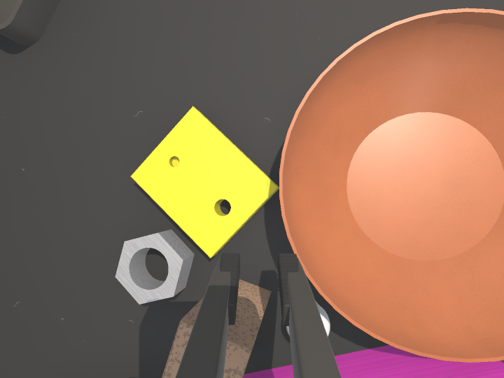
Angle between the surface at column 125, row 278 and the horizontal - 0°
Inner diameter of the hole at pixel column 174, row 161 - 7 mm
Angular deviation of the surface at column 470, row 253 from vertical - 54°
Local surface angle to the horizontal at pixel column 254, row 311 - 90°
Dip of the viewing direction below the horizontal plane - 81°
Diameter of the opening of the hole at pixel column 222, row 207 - 10 mm
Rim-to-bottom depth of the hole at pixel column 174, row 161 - 5 mm
